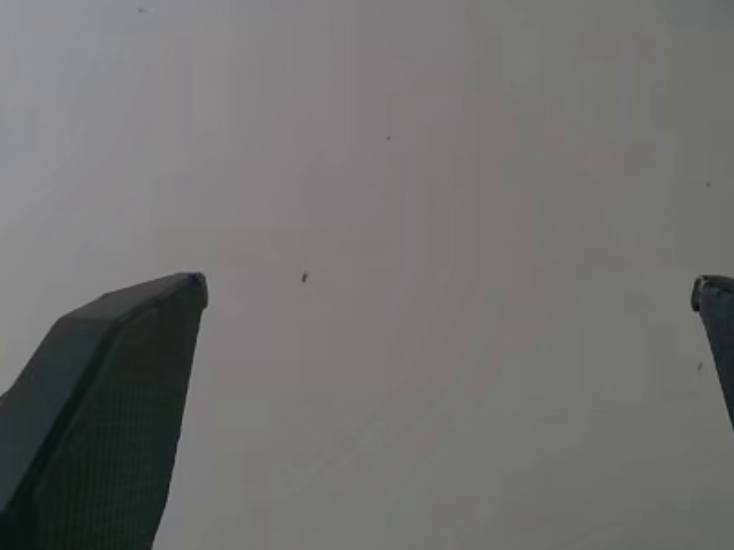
Prompt: distance camera the surface at [2, 467]
Response: about 5.9 cm

Prompt: what is distance of the surface at [46, 390] to the camera
Response: about 6.6 cm

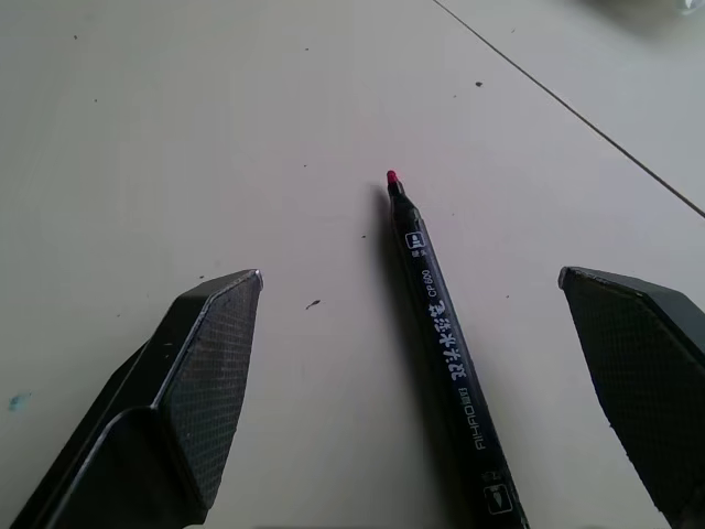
Prompt: distance camera the surface at [596, 336]
Response: about 8.6 cm

Prompt: what is distance of the marker located at [446, 352] to the camera
Response: about 11.2 cm

